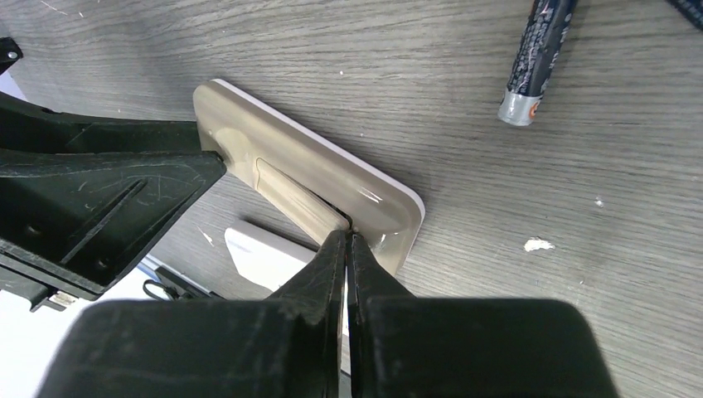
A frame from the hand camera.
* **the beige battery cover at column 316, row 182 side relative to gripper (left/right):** left
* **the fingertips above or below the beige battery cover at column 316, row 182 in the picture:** below
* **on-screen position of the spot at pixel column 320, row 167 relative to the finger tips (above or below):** above
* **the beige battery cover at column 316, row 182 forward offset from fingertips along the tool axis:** 2.0 cm
